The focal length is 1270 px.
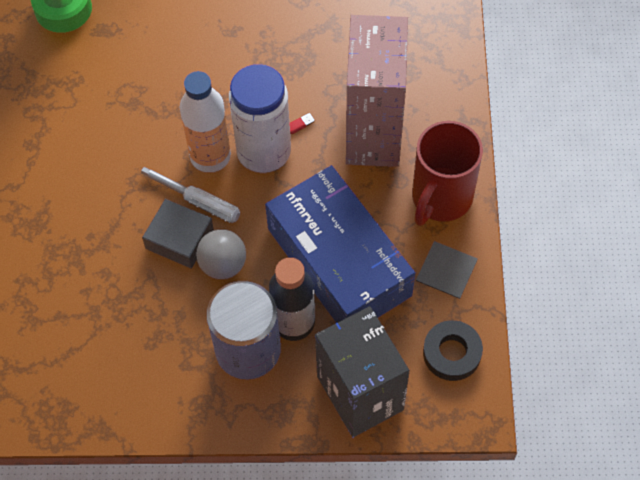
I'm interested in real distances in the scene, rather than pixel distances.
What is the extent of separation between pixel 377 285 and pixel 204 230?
0.716ft

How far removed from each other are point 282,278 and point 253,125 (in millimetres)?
206

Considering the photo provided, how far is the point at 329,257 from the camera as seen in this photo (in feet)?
4.637

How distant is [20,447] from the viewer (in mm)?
1388

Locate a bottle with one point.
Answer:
(204, 123)

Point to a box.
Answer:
[376, 89]

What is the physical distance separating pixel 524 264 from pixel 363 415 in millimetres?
905

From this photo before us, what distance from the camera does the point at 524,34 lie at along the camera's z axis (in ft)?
7.840

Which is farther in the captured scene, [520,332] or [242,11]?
[520,332]

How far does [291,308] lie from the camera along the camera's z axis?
135.6 cm

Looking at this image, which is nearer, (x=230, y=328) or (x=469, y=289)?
(x=230, y=328)

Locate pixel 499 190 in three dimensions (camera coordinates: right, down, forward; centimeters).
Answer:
(31.7, -8.7, 224.2)

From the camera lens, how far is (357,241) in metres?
1.422

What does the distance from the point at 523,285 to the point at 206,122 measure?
888mm

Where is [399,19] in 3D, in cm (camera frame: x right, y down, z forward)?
(8.9, -24.7, 142.4)

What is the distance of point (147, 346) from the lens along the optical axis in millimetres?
1439

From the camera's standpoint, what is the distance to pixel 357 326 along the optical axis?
1310 mm

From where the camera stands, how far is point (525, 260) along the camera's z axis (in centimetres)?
218.1
